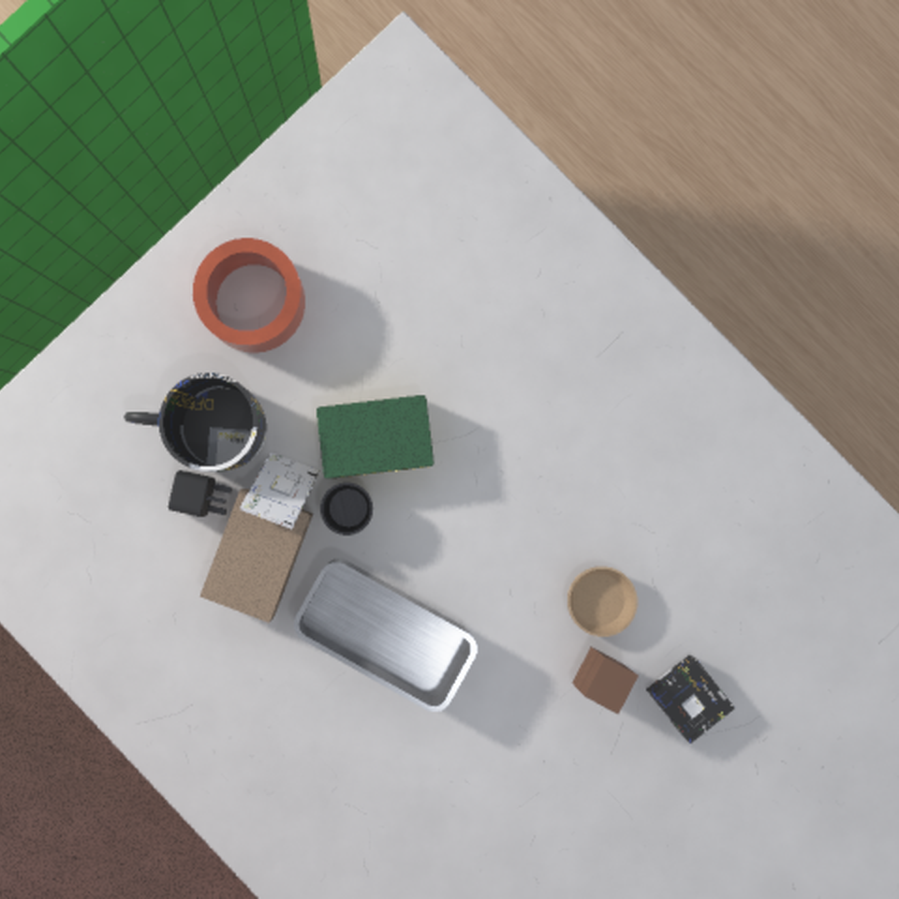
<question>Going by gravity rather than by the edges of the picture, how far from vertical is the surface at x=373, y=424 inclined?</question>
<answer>90°</answer>
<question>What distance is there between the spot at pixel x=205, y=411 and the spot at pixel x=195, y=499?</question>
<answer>3.7 inches</answer>
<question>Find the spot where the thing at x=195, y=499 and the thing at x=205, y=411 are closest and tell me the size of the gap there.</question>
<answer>0.2 inches</answer>
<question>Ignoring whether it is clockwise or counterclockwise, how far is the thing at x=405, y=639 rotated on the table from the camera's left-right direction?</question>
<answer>29°</answer>
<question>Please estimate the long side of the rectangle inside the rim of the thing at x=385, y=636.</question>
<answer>6.1 inches</answer>
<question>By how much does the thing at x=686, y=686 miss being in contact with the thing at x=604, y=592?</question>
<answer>2.5 inches</answer>
